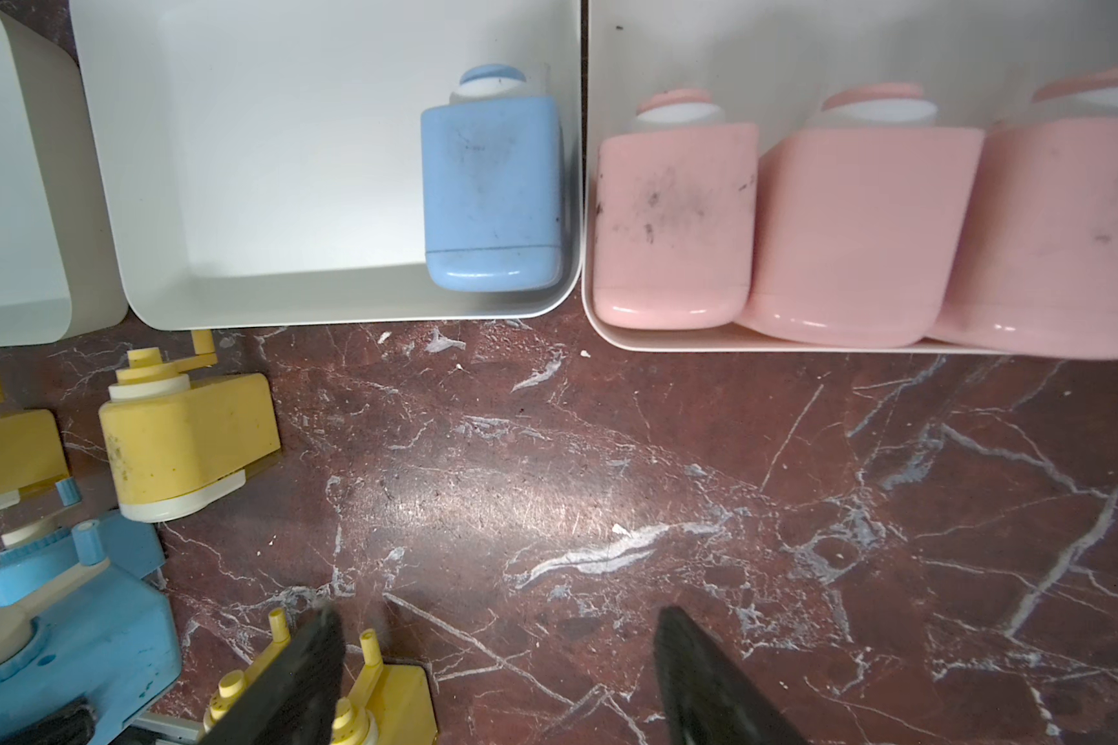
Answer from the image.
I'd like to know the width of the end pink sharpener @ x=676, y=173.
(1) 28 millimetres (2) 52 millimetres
2

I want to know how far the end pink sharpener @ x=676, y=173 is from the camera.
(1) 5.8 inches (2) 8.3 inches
1

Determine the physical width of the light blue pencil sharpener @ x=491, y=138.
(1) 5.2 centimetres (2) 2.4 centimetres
1

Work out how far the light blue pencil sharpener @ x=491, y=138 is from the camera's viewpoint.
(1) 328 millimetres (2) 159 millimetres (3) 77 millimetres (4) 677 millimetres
2

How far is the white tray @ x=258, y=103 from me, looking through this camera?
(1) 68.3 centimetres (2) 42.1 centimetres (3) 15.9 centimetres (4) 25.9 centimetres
4

